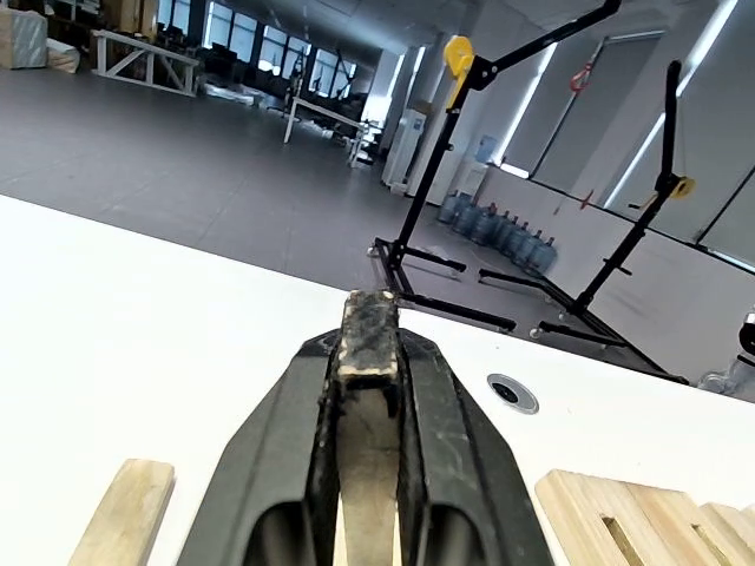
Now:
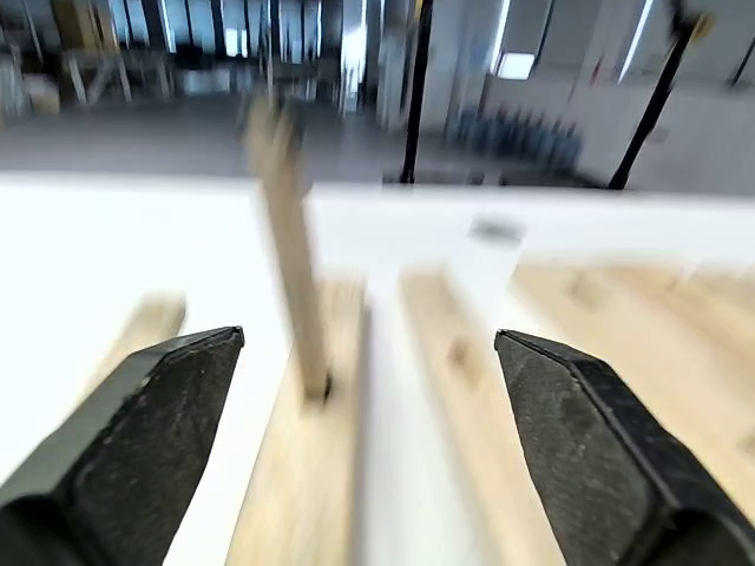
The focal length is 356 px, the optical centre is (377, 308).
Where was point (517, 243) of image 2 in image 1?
[530, 418]
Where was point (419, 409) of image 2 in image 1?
out of view
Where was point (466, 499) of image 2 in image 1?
out of view
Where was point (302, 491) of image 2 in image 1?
out of view
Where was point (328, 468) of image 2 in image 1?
out of view
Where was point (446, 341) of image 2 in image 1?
out of view
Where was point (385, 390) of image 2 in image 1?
out of view
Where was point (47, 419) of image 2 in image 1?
out of view
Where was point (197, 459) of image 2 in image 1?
on the gripper
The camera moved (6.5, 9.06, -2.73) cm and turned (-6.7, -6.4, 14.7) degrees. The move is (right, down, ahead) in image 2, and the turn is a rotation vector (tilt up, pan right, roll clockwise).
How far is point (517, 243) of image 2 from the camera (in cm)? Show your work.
Same point in image 1: (530, 418)
Lens distortion: small
Without the rotation = (530, 418) rotated by (6.7, 6.4, -14.7) degrees = (594, 331)
Parallax in y = 331 - 243 = 88 px
Pixels from centre = 331 - 308 = 23 px
Depth = (focal length * move down - pixels from centre * move ahead) / parallax = (356 * 9.06 - 23 * (-2.73)) / 88 = (3225.36 - (-62.79)) / 88 = 3288.15 / 88 = 37.4 cm
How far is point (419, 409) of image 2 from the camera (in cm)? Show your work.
Same point in image 1: out of view, so can't triangulate
Estimated depth ~ 19.0 cm
